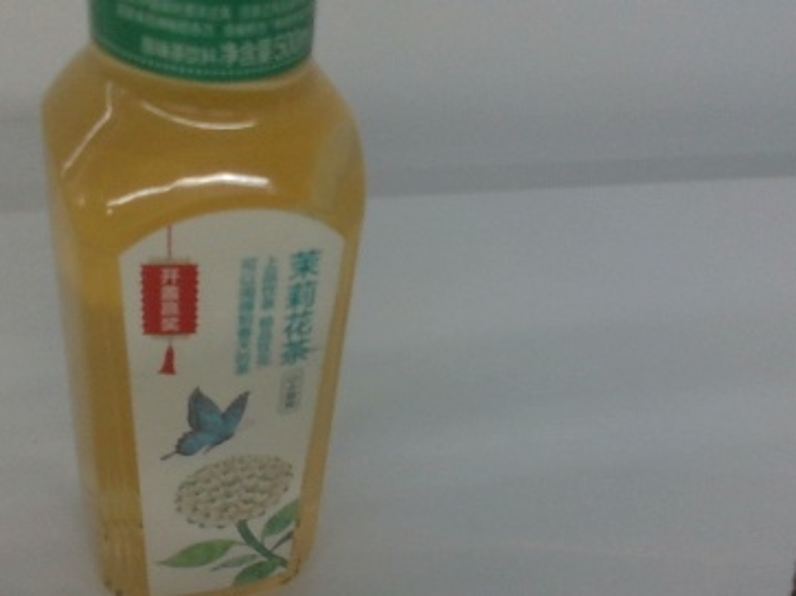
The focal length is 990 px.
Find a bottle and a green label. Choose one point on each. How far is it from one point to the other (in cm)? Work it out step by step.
Bottle: pixel (205, 150), depth ≈ 17.7 cm
Green label: pixel (189, 40), depth ≈ 16.7 cm
Offset across the image ≈ 1.6 cm
Depth offset = 17.7 − 16.7 = 1.0 cm
Total distance = √(offset across the image² + depth offset²) = √(1.6² + 1.0²) = 1.9 cm
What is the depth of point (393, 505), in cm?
31.0
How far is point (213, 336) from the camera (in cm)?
20.0
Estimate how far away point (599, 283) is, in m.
0.41
